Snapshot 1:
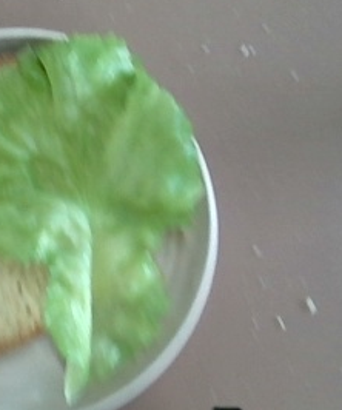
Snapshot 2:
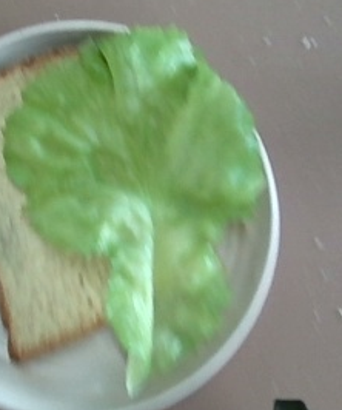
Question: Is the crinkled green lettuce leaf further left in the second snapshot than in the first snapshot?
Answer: no

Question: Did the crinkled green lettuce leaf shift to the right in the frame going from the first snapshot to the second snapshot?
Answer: yes

